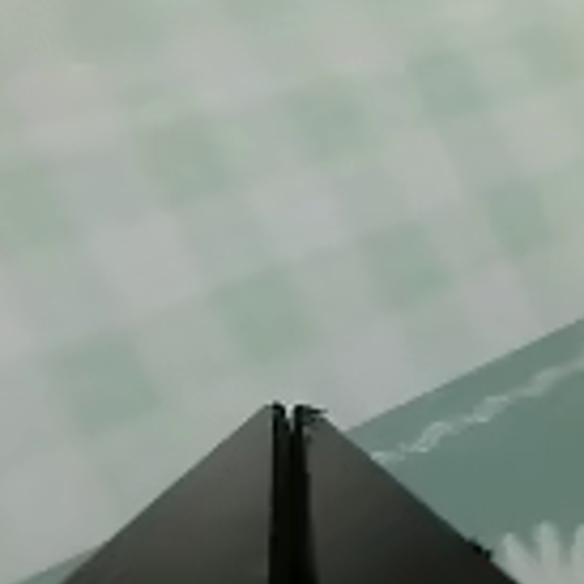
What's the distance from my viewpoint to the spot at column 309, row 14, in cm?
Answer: 51 centimeters
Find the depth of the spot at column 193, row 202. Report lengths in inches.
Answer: 18 inches
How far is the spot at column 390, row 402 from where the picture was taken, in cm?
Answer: 47 centimeters
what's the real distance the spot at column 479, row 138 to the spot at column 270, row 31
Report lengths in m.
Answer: 0.12 meters
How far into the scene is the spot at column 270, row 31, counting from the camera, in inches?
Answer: 20 inches
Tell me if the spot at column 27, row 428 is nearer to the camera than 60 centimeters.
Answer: yes
